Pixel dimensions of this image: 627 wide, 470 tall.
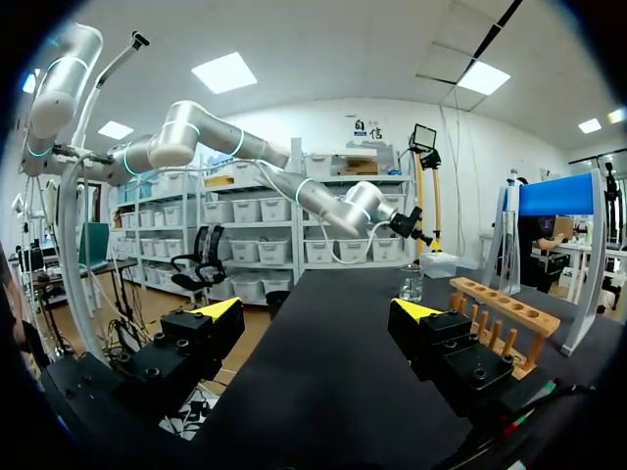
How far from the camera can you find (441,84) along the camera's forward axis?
5.849 feet

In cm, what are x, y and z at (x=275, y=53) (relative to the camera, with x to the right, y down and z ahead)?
(-42.3, -177.1, 149.4)

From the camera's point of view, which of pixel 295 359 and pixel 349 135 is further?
pixel 349 135

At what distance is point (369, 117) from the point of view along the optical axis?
2382 mm

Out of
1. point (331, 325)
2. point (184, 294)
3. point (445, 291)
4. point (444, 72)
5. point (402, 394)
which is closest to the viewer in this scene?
point (402, 394)

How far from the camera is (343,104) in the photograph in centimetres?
241.1

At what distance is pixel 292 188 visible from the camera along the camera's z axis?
0.669 metres

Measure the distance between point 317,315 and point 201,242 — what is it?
1.983 m

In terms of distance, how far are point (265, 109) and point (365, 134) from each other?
4.724 ft

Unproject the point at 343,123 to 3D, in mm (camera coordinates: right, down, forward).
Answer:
(331, -1355, 2416)

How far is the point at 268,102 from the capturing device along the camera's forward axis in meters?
2.459

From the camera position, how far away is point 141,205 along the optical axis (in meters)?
2.492

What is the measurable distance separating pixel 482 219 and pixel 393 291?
275.7 centimetres

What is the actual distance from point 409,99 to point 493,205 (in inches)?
77.61

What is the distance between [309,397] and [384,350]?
0.468 ft

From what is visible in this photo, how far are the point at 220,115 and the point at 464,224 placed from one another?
3.885 m

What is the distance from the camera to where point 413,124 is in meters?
2.324

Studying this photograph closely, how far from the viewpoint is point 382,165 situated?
2374mm

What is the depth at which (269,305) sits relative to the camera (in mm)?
1784

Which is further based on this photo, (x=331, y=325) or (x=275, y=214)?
(x=275, y=214)

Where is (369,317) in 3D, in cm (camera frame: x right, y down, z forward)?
(10.7, 18.2, 38.7)

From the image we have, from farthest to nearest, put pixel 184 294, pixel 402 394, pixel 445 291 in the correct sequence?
1. pixel 184 294
2. pixel 445 291
3. pixel 402 394

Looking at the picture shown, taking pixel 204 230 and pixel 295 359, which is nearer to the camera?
pixel 295 359
